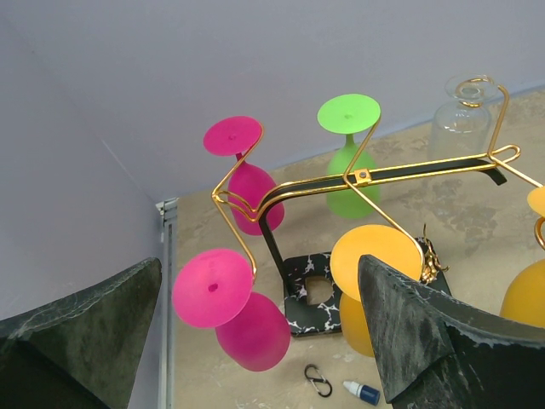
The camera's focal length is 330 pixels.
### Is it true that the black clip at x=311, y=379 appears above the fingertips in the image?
No.

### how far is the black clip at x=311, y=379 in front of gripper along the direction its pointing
Still 0.062 m.

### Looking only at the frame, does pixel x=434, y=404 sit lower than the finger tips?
Yes.

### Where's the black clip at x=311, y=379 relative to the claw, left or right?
Right for the black clip at x=311, y=379.

